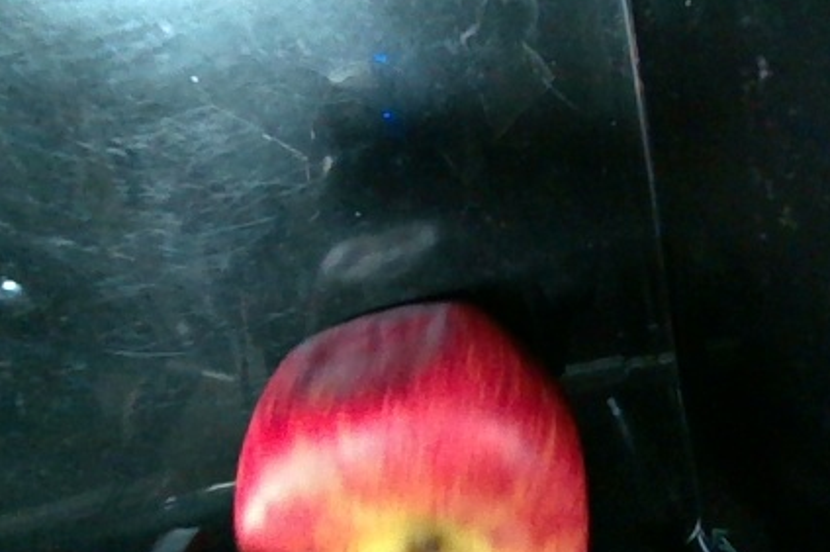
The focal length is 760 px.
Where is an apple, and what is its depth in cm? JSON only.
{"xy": [414, 519], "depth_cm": 12.4}
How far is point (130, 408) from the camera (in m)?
0.184
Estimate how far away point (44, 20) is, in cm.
15.5
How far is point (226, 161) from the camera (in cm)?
16.8
